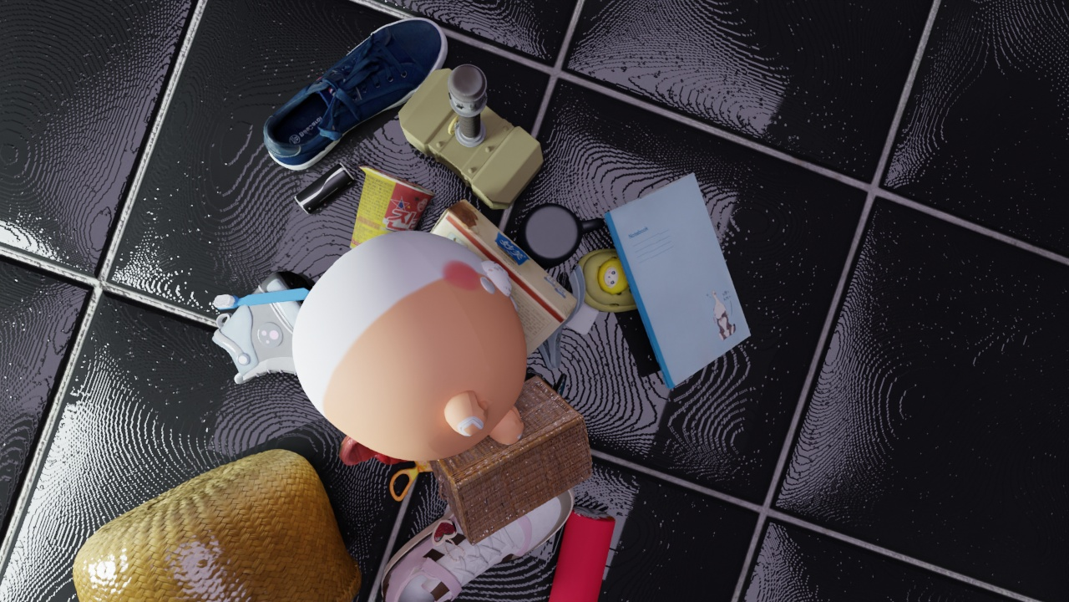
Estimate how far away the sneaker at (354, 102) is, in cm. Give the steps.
Edge pixels: (273, 160), (439, 26)
True size across the view ≈ 28.6 cm
Apparent size = √((439 - 273)² + (160 - 26)²) = 213 px
Focal length ≈ 770 px
Distance = focal length · true size / apparent size = 770 · 28.6 / 213 = 103.4 cm
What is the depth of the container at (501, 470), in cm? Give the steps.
Edge pixels: (443, 497), (582, 416)
True size across the view ≈ 20.8 cm
Apparent size = √((582 - 443)² + (497 - 416)²) = 161 px
Distance = focal length · true size / apparent size = 770 · 20.8 / 161 = 99.5 cm
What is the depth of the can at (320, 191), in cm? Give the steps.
Edge pixels: (300, 207), (349, 170)
True size across the view ≈ 8.5 cm
Apparent size = √((349 - 300)² + (207 - 170)²) = 61 px
Distance = focal length · true size / apparent size = 770 · 8.5 / 61 = 107.3 cm
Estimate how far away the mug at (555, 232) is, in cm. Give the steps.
Edge pixels: (544, 268), (597, 218)
True size across the view ≈ 10.0 cm
Apparent size = √((597 - 544)² + (268 - 218)²) = 73 px
Distance = focal length · true size / apparent size = 770 · 10.0 / 73 = 105.5 cm
